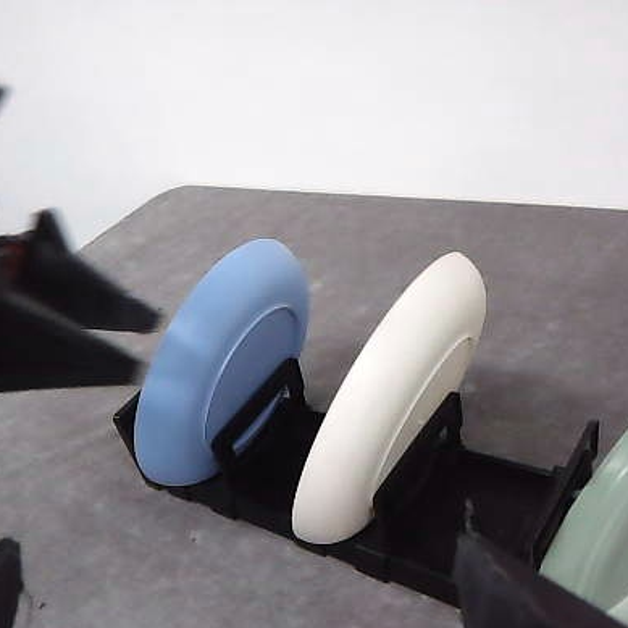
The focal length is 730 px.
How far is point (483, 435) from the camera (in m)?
0.551
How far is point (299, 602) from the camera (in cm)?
48.3
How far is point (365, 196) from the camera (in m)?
0.921
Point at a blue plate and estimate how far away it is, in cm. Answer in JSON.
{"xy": [242, 322], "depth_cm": 48.2}
